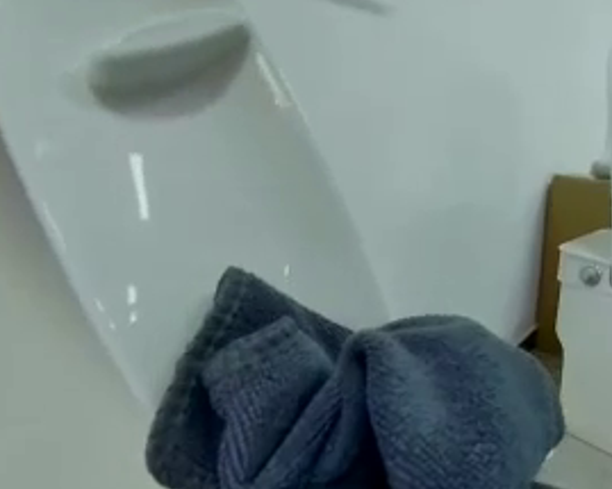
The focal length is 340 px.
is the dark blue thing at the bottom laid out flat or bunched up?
it's bunched up.

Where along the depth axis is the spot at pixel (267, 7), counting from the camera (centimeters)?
43.2 centimeters

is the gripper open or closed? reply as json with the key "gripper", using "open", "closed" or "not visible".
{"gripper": "not visible"}

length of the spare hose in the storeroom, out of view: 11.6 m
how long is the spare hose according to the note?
11.6 m

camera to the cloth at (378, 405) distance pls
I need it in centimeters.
7.9 centimeters

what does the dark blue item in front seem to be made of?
it looks like soft, fuzzy fabric, like terry towelling.

